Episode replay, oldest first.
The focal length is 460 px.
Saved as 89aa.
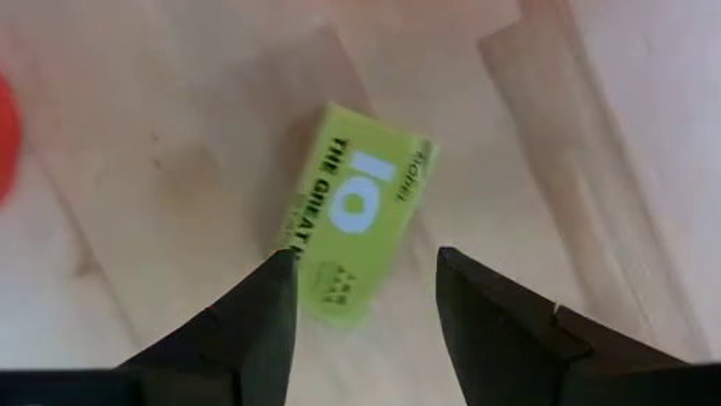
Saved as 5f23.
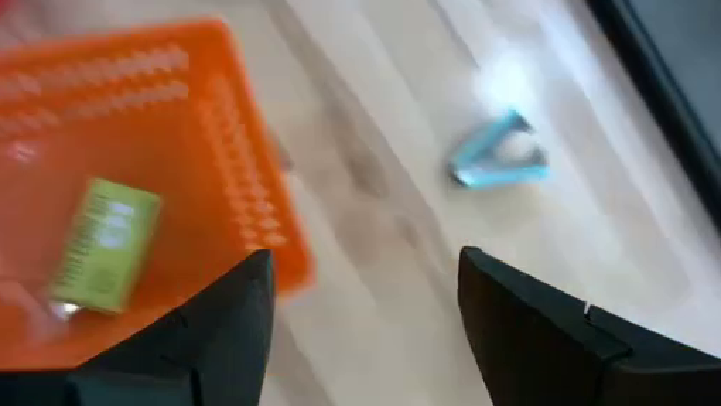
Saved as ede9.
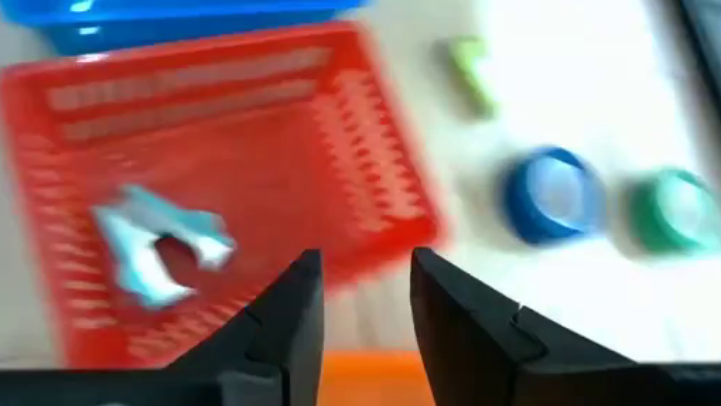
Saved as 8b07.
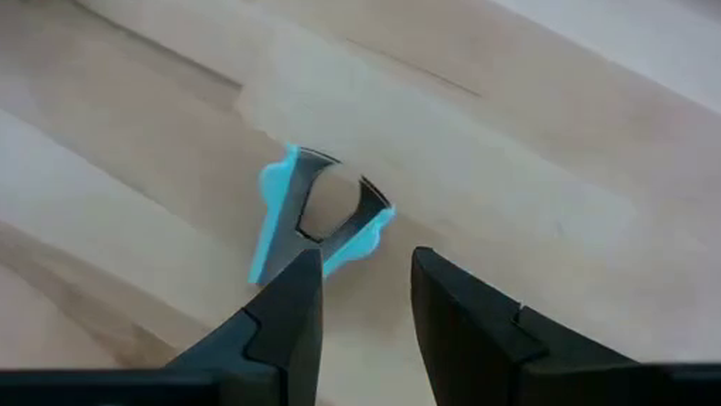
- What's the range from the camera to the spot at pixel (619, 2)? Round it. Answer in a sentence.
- The distance between the lens and the spot at pixel (619, 2) is 18 centimeters.
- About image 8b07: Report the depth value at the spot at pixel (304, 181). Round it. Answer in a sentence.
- The camera is separated from the spot at pixel (304, 181) by 17 centimeters.
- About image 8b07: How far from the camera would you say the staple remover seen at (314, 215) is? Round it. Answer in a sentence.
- Relative to the camera, the staple remover seen at (314, 215) sits at a depth of 17 centimeters.
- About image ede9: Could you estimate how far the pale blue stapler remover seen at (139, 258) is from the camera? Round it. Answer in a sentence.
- Seen from the camera, the pale blue stapler remover seen at (139, 258) lies at a depth of 19 centimeters.
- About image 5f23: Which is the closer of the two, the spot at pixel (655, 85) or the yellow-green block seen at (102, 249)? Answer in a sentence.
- From the camera's viewpoint, the closer of the spot at pixel (655, 85) and the yellow-green block seen at (102, 249) is the yellow-green block seen at (102, 249).
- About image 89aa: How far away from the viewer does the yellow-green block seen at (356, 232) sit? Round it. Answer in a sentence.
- The z-distance from the camera to the yellow-green block seen at (356, 232) is 12 centimeters.
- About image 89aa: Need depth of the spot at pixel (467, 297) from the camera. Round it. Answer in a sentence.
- The spot at pixel (467, 297) appears at a camera distance of 9 centimeters.
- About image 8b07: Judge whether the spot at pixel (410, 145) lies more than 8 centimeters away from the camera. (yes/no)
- yes
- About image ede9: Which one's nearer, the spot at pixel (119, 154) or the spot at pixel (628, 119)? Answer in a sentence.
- When the spot at pixel (119, 154) and the spot at pixel (628, 119) are compared by distance to the camera, the closer is the spot at pixel (119, 154).
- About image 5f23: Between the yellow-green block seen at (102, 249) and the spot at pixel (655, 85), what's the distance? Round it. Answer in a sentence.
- From the yellow-green block seen at (102, 249) to the spot at pixel (655, 85) it is 39 centimeters.
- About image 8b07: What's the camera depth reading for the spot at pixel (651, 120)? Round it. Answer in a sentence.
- The range from the camera to the spot at pixel (651, 120) is 17 centimeters.
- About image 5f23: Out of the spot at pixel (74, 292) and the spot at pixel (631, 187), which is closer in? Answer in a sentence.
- Of the spot at pixel (74, 292) and the spot at pixel (631, 187), nearest the camera position is the spot at pixel (74, 292).
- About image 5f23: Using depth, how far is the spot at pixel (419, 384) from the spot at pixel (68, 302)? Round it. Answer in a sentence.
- In the real scene, the spot at pixel (419, 384) and the spot at pixel (68, 302) are separated by 17 centimeters, point to point.
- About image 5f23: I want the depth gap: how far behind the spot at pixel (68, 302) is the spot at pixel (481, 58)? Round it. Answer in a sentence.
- The camera's distance to the spot at pixel (481, 58) is greater than its distance to the spot at pixel (68, 302) by 13 centimeters.
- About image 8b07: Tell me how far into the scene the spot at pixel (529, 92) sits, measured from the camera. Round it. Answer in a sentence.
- The spot at pixel (529, 92) appears at a camera distance of 17 centimeters.
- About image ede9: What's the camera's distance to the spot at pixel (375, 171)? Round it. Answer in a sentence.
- The range from the camera to the spot at pixel (375, 171) is 23 centimeters.
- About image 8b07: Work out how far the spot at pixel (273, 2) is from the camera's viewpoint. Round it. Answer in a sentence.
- The spot at pixel (273, 2) has a depth from the camera of 18 centimeters.
